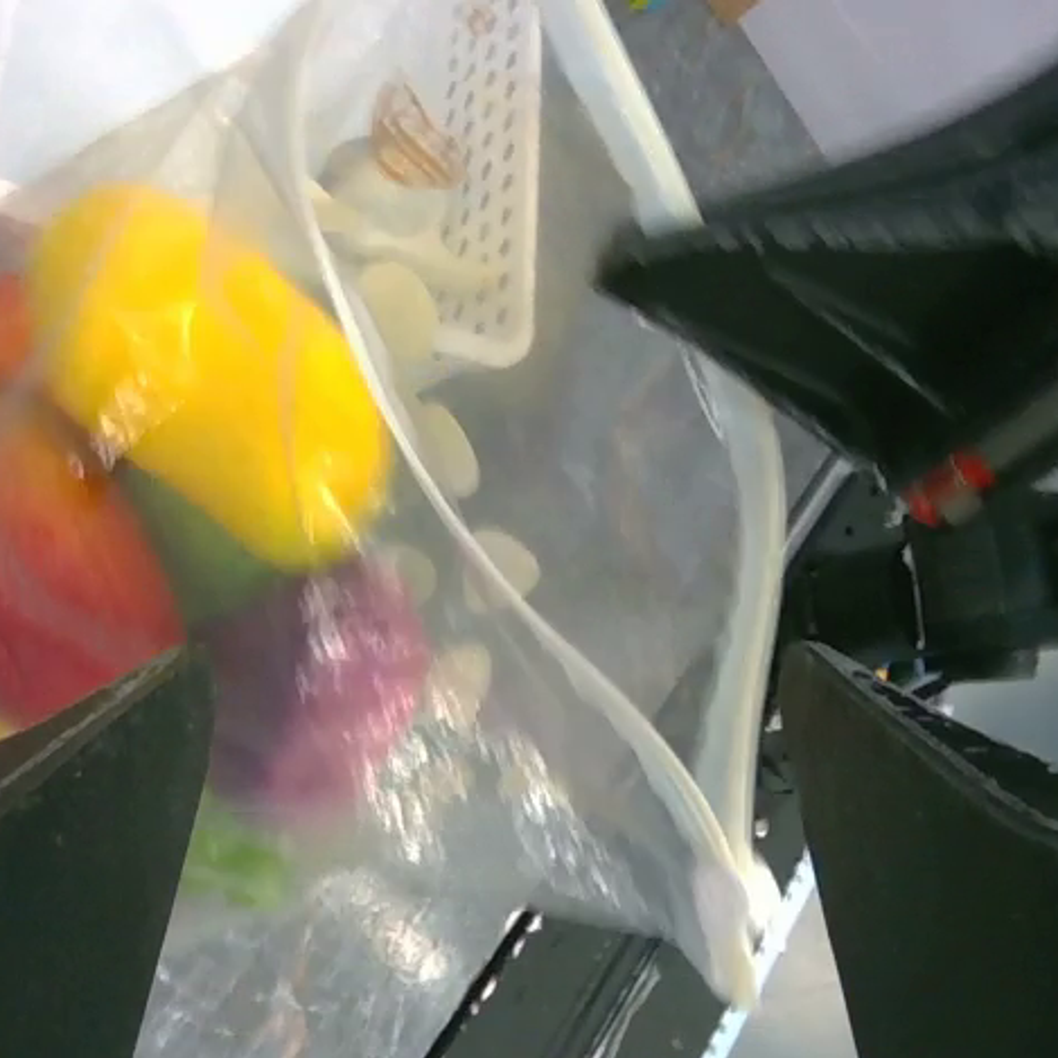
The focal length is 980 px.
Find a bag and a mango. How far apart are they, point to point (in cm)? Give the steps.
Bag: pixel (292, 438), depth ≈ 22.0 cm
Mango: pixel (204, 373), depth ≈ 22.2 cm
Offset across the image ≈ 2.5 cm
Depth offset = 22.2 - 22.0 = 0.2 cm
Straight-line distance = sqrt(offset across the image^2 + depth offset^2) = sqrt(2.5^2 + 0.2^2) = 2.5 cm
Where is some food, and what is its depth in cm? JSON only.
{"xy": [53, 598], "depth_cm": 23.6}
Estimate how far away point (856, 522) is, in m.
0.574
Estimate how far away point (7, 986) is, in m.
0.087
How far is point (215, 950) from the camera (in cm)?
34.1
